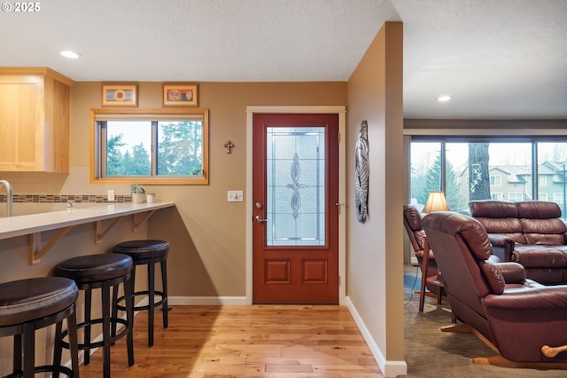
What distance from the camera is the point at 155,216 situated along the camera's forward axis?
321 centimetres

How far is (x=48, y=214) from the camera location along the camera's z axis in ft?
6.38

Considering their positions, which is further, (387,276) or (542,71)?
(542,71)

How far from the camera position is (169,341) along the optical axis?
2439 mm

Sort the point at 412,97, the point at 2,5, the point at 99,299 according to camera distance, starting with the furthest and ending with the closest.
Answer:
the point at 412,97 > the point at 99,299 > the point at 2,5

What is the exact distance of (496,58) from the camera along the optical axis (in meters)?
2.72

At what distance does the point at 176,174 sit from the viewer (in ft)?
10.8

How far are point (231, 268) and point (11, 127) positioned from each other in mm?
2568

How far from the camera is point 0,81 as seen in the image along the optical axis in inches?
113

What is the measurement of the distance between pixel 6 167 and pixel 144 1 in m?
2.29

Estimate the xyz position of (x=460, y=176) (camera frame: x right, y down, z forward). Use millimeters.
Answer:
(3071, -223, 5113)

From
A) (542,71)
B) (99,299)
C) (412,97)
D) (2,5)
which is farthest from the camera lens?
(412,97)

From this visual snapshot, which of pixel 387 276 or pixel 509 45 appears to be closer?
pixel 387 276

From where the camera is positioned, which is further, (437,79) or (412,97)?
(412,97)

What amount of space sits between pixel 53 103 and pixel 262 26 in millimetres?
2323

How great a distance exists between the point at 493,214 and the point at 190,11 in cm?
460

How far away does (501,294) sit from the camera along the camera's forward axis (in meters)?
1.99

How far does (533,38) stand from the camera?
92.5 inches

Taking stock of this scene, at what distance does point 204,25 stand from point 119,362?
8.28 feet

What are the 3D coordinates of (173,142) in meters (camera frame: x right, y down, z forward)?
(-1.24, -0.52, 3.30)

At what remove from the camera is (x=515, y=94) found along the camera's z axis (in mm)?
3807

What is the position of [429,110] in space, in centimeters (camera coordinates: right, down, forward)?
(230, -124, 464)

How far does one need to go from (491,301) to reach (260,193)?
2.19m
